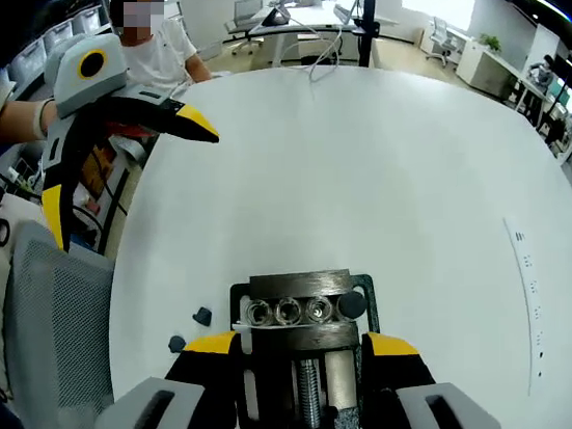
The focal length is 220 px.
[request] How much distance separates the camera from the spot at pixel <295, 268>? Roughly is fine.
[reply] 21 cm.
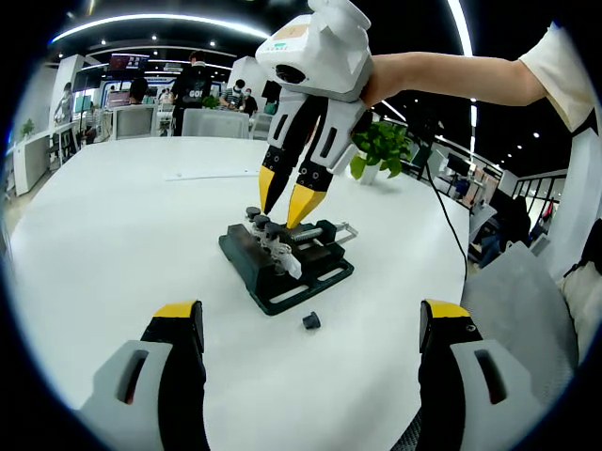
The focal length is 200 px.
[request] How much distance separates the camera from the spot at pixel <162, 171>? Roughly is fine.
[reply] 42 cm.
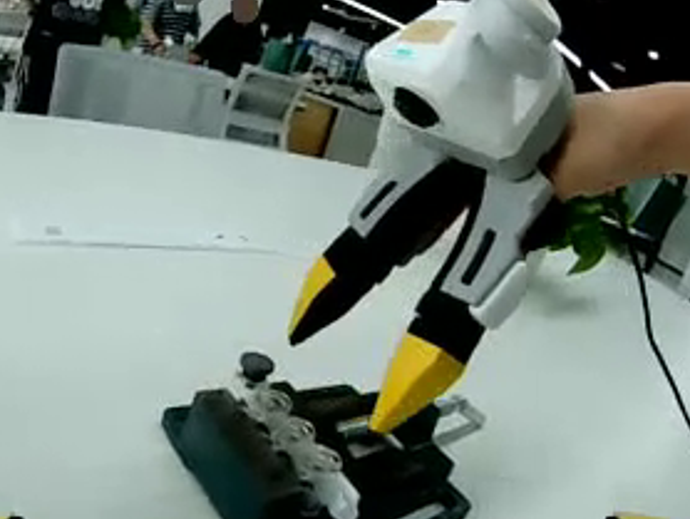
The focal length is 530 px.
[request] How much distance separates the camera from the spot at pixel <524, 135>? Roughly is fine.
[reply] 20 cm.
